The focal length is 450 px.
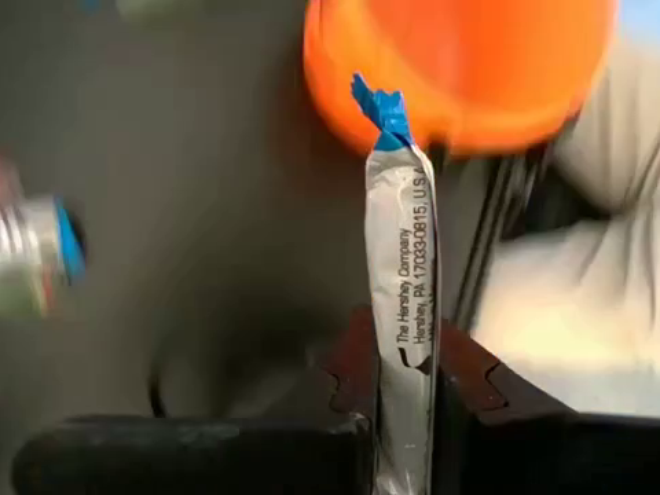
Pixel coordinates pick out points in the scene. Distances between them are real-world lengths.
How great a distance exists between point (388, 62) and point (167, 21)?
0.173 metres

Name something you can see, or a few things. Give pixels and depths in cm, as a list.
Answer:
- silvery blue-tipped candy [400,297]: 7.5 cm

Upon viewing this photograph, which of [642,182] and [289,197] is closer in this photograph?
[289,197]

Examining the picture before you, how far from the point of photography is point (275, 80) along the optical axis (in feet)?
1.095

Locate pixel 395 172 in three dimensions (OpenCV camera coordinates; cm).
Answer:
(1.1, -1.2, 7.4)

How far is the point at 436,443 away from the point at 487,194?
1.184 ft

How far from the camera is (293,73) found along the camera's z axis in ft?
1.110

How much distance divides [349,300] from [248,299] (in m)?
0.080

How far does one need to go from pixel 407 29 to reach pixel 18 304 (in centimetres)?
32.3

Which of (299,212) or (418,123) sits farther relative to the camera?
(299,212)

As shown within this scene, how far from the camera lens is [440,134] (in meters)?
0.242

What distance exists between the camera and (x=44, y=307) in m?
0.284

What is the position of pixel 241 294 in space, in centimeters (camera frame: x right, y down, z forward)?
(-6.5, 3.5, 32.5)

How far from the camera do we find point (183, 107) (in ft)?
1.025

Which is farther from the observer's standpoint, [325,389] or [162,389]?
[162,389]

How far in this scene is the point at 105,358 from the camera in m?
0.295

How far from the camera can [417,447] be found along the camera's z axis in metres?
0.072

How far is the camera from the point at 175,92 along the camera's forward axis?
0.310 metres
